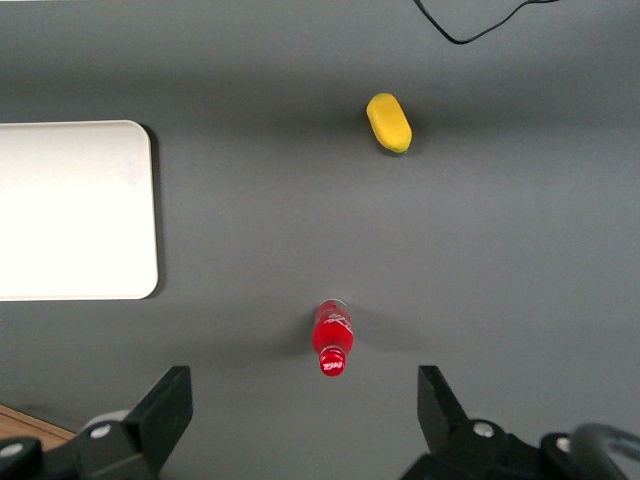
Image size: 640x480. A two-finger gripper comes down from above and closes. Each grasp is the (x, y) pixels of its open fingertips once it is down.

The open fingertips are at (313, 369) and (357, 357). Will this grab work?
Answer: Yes

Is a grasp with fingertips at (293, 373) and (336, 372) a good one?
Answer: No

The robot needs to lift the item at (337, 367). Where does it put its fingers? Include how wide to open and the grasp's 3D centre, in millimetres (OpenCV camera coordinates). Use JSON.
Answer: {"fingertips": [[310, 354], [354, 354]], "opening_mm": 49, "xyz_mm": [8, 128, 433]}

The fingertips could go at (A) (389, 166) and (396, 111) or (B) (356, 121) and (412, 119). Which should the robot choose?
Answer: B

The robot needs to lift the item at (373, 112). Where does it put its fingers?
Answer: [[357, 137], [415, 114]]

